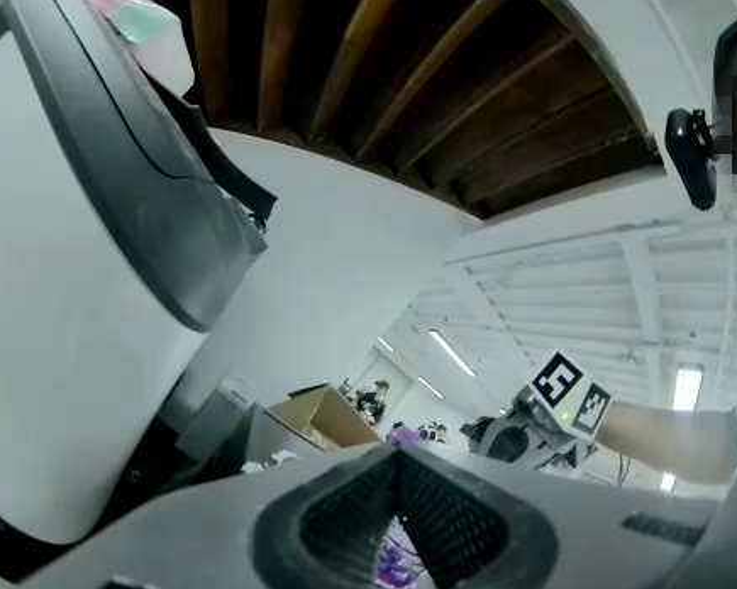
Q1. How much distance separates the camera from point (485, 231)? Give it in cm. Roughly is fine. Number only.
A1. 174

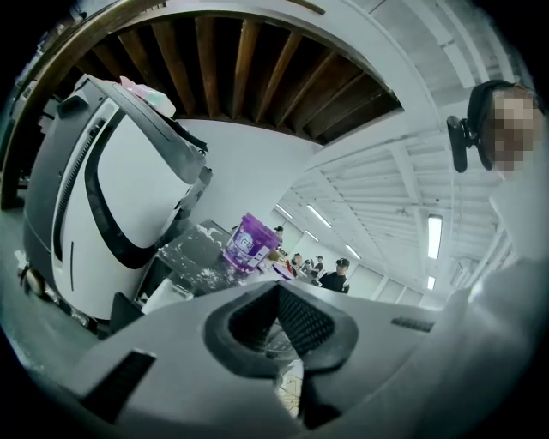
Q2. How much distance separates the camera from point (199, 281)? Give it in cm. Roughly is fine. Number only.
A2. 21

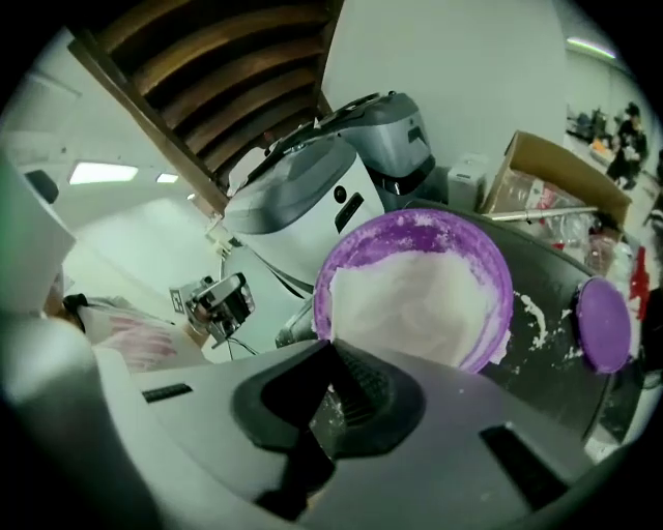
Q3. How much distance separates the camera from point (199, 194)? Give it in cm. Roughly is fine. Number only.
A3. 102

